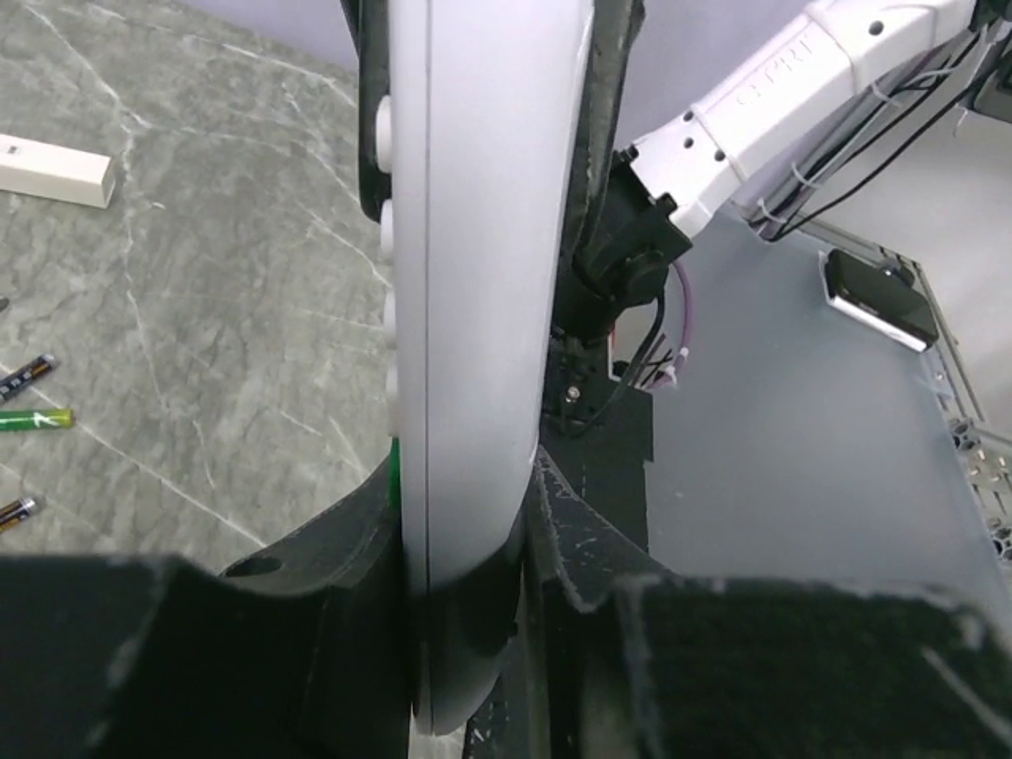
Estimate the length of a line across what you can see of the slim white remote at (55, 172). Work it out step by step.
True span: about 3.6 cm
Endpoints: (51, 198), (61, 145)
Apparent span = sqrt((61 - 51)^2 + (198 - 145)^2) = 54 px
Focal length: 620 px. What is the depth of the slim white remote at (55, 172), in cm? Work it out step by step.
Distance from the camera = focal length * true span / apparent span = 620 * 3.6 / 54 = 41.3 cm
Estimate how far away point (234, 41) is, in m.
0.580
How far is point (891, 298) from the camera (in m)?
0.733
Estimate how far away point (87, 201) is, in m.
0.422
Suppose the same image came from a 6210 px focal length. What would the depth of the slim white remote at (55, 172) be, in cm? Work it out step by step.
Distance from the camera = focal length * true span / apparent span = 6210 * 3.6 / 54 = 414.0 cm
